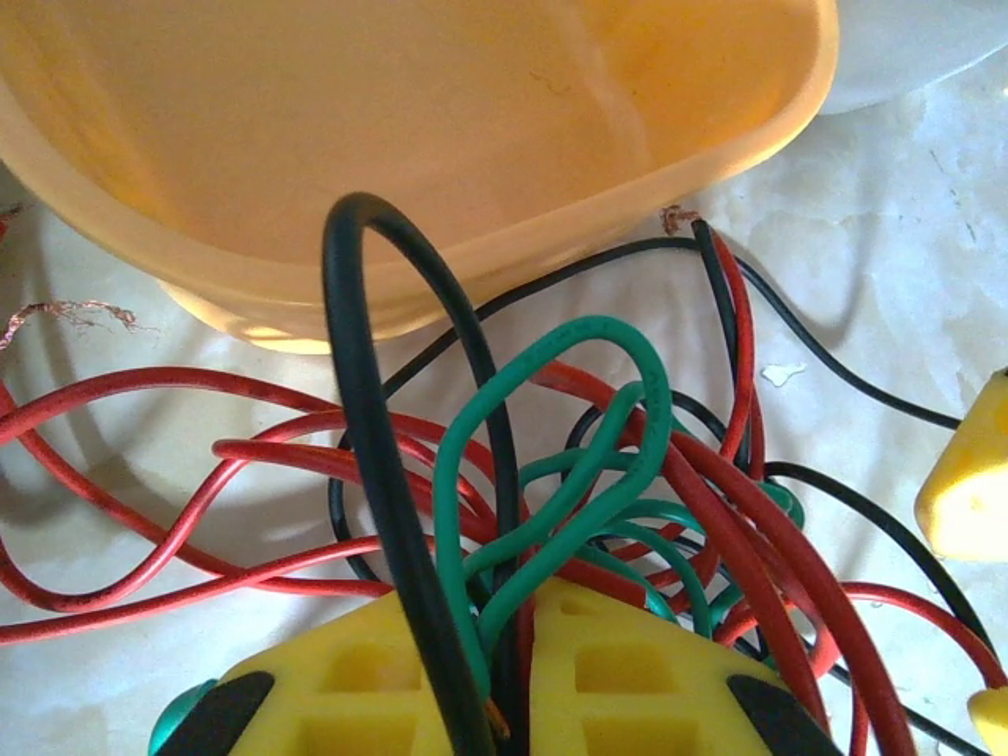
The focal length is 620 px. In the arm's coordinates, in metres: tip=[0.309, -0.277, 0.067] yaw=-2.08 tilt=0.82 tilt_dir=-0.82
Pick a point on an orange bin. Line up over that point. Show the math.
Orange bin: at (194, 133)
Spot straight below the gripper: (426, 599)
Gap right in the image: about -0.064 m
Gap up in the image: about 0.108 m
Image right, in the arm's axes = (cos(yaw), sin(yaw)) = (cos(-2.08), sin(-2.08)) = (-0.487, -0.873)
Image up, in the arm's axes = (-sin(yaw), cos(yaw)) = (0.873, -0.487)
Move = gap right * image right + gap up * image up = -0.064 * (-0.487, -0.873) + 0.108 * (0.873, -0.487) = (0.125, 0.003) m
New position = tip + move = (0.309, -0.277) + (0.125, 0.003) = (0.434, -0.274) m
Distance to move = sqrt(0.125^2 + 0.003^2) = 0.125 m
Lined up before moving (within 0.02 m)? 0.125 >= 0.02, so no
